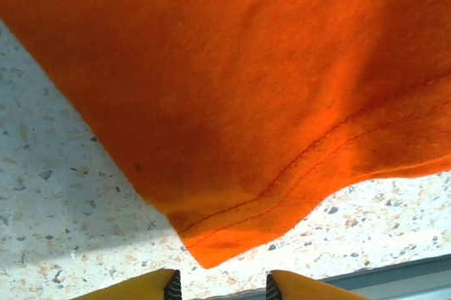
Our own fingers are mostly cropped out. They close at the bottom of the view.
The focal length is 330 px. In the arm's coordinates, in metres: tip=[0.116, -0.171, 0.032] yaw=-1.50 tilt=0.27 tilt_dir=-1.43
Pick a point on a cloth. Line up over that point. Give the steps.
Cloth: at (246, 91)
Going straight down, the gripper lands at: (206, 240)
Gap right in the image ≈ 0.013 m
Gap up in the image ≈ 0.050 m
Image right, in the arm's axes = (cos(yaw), sin(yaw)) = (cos(-1.50), sin(-1.50)) = (0.071, -0.997)
Image up, in the arm's axes = (-sin(yaw), cos(yaw)) = (0.997, 0.071)
Move = gap right * image right + gap up * image up = 0.013 * (0.071, -0.997) + 0.050 * (0.997, 0.071) = (0.051, -0.009) m
Goal = tip + move = (0.116, -0.171) + (0.051, -0.009) = (0.167, -0.180) m
Length of the move = sqrt(0.051^2 + (-0.009)^2) = 0.052 m
Lined up to begin with (within 0.02 m)? 0.052 >= 0.02, so no
